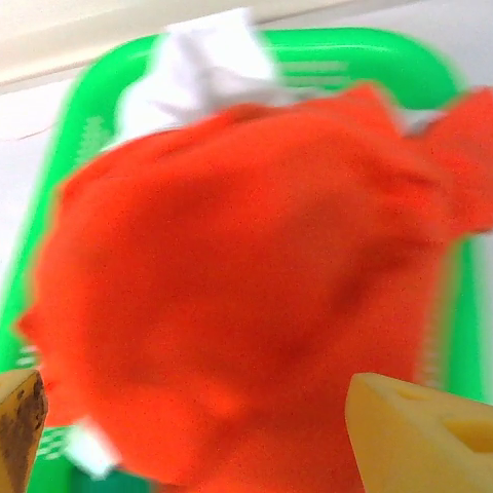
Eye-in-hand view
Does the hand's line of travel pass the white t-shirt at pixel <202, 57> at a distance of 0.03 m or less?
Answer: No
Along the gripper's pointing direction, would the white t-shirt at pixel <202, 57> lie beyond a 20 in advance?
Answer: No
